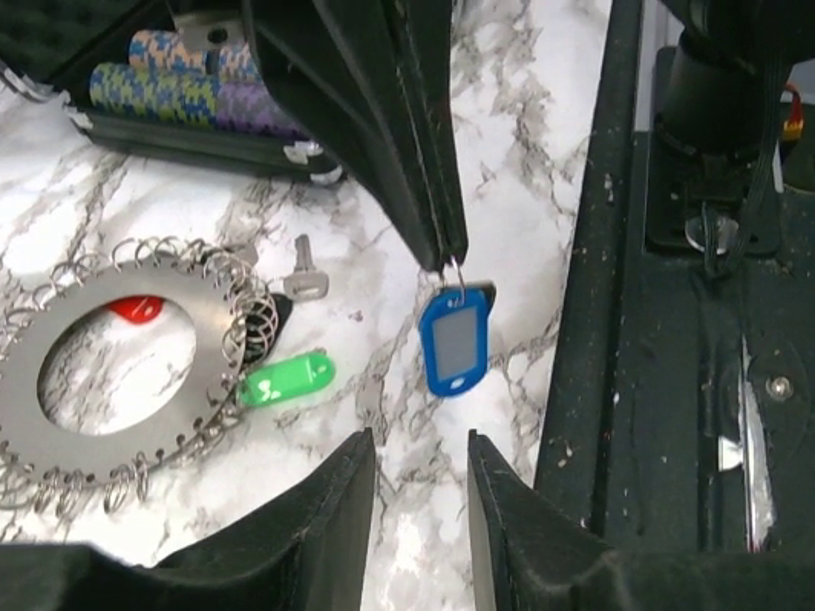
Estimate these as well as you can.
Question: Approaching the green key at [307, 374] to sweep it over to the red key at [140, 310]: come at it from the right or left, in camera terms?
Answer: Right

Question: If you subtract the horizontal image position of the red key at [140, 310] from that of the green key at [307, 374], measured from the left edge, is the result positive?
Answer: Yes

